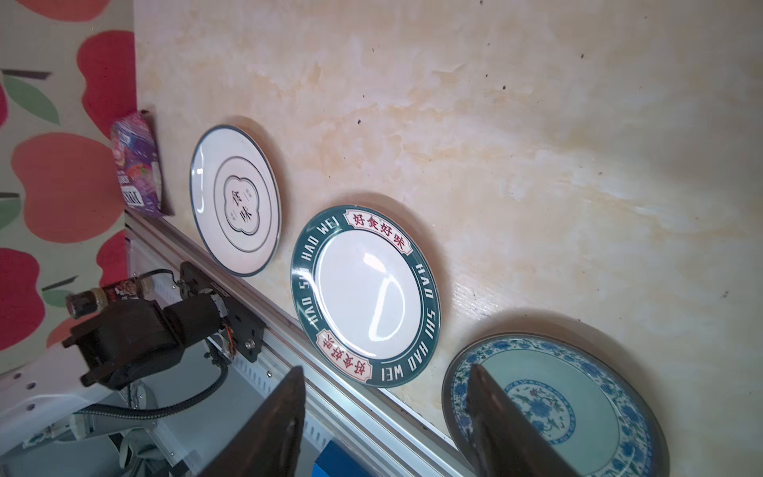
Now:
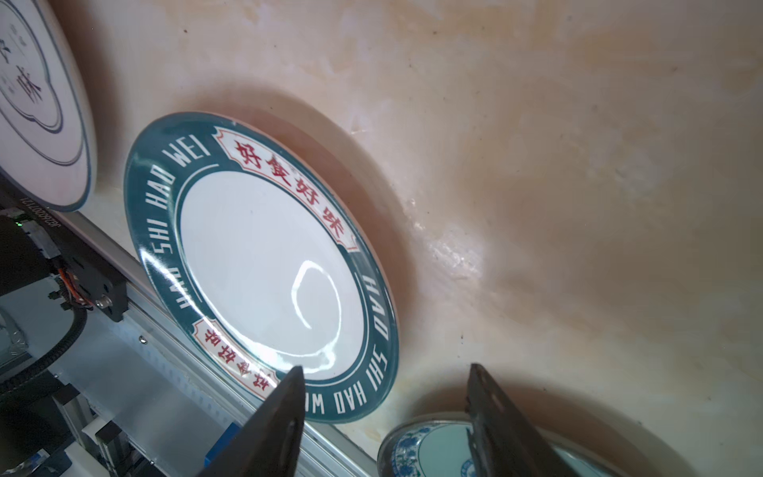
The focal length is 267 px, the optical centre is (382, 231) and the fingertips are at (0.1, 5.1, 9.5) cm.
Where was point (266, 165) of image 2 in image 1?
[366, 222]
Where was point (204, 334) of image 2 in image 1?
[322, 341]
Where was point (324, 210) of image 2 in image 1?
[394, 236]
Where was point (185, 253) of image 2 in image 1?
[314, 287]
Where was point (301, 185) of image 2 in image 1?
[383, 227]
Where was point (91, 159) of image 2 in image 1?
[277, 241]
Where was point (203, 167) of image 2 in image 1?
[334, 232]
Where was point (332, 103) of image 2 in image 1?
[394, 192]
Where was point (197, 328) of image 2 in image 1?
[318, 337]
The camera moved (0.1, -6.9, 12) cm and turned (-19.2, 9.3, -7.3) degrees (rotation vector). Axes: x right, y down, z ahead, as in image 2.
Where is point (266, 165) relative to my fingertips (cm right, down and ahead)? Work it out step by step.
Match in image 1: (366, 222)
Lens distortion: small
Without the rotation = (366, 222) rotated by (19.2, -9.3, 7.3) degrees = (326, 121)
Parallax in x = 326 - 266 = 60 px
Pixels from centre = 326 - 382 = -56 px
Depth = (focal length * move right - pixels from centre * move ahead) / parallax = (267 * 0.1 - (-56) * 12) / 60 = (26.7 - (-672)) / 60 = 698.7 / 60 = 11.6 cm
Right of the camera: about -5.1 cm
Down from the camera: about -2.7 cm
Offset = (right, down, depth) - fingertips = (-5.1, -2.7, 11.6) - (0.1, 5.1, 9.5) = (-5.2, -7.8, 2.1) cm
If I closed now, would that point be between the fingertips? no
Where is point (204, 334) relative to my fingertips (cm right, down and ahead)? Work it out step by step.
Match in image 1: (322, 341)
Lens distortion: small
Without the rotation = (322, 341) rotated by (19.2, -9.3, 7.3) degrees = (272, 238)
Parallax in y = 238 - 334 = -96 px
Pixels from centre = 238 - 231 = 7 px
Depth = (focal length * move down - pixels from centre * move ahead) / parallax = (267 * (-6.9) - 7 * 12) / (-96) = (-1842.3 - 84) / (-96) = -1926.3 / (-96) = 20.1 cm
Right of the camera: about -13.5 cm
Down from the camera: about 7.2 cm
Offset = (right, down, depth) - fingertips = (-13.5, 7.2, 20.1) - (0.1, 5.1, 9.5) = (-13.6, 2.1, 10.6) cm
If I closed now, would that point be between the fingertips? no
